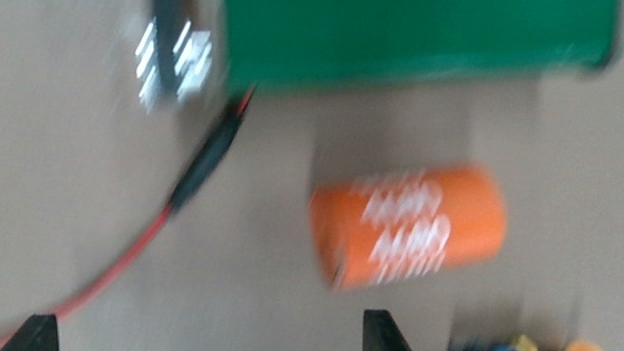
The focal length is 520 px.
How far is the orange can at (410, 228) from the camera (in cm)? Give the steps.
Real span ≈ 4.7 cm
Endpoints: (401, 175), (418, 275)
Span in pixels = sqrt((418 - 401)^2 + (275 - 175)^2) = 101 px
Depth = focal length * real span / span in pixels = 520 * 4.7 / 101 = 24.2 cm
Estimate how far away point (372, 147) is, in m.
0.264
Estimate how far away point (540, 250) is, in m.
0.285
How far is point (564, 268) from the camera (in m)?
0.289
